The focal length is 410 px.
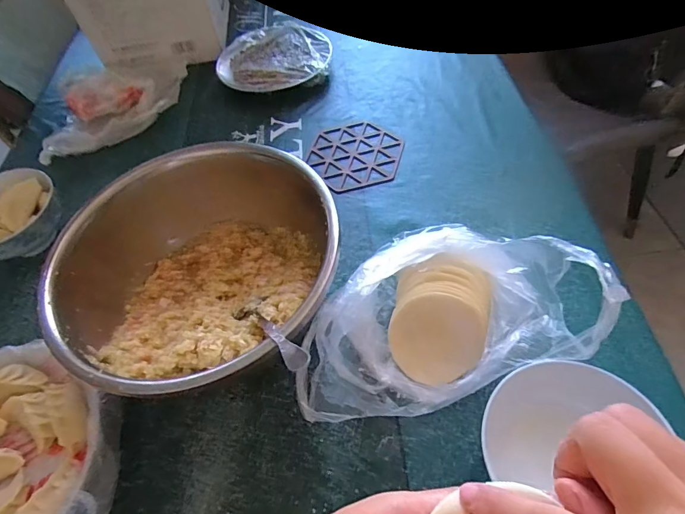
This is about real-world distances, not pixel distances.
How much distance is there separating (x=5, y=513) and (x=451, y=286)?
1.340 ft

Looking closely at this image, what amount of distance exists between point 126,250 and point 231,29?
595mm

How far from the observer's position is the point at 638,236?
1314 millimetres

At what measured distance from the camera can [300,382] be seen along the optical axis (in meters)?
0.33

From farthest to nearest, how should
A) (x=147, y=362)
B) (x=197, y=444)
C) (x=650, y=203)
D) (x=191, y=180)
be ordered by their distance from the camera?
(x=650, y=203)
(x=191, y=180)
(x=197, y=444)
(x=147, y=362)

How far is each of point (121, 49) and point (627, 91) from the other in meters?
1.03

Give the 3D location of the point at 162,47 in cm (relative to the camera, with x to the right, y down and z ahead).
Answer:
(-32.2, -37.5, 74.0)

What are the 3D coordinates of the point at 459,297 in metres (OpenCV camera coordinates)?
(0.103, 0.035, 0.363)

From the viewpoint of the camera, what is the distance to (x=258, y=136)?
2.009ft

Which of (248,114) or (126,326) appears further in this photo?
(248,114)

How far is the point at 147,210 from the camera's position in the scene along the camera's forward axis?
441 millimetres

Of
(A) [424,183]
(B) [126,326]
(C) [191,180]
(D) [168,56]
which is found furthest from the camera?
(D) [168,56]

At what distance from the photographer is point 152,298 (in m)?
0.45

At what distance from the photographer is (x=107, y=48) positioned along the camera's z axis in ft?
2.37

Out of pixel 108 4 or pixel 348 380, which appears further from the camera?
pixel 108 4

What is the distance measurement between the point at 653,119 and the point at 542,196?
1.858ft

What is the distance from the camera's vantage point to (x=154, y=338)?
36.5 cm

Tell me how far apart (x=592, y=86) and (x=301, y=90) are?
738mm

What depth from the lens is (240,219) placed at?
48.9 cm

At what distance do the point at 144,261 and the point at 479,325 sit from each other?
1.166 ft

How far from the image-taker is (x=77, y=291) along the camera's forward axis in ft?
1.31

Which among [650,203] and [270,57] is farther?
[650,203]

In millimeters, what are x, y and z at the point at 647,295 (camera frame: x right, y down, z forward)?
(980, 123, 1325)
